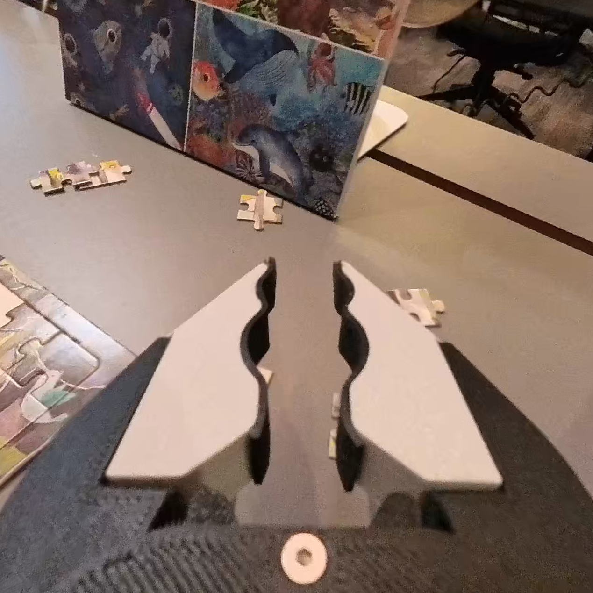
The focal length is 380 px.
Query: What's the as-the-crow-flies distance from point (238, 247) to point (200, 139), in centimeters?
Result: Around 12.3 cm
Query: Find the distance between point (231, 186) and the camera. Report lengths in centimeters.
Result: Around 31.9 cm
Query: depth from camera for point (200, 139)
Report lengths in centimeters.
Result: Around 32.9 cm
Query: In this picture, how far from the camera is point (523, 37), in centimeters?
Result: Around 158.6 cm
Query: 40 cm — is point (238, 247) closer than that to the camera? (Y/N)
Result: Y
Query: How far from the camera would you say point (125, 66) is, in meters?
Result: Around 0.335 m
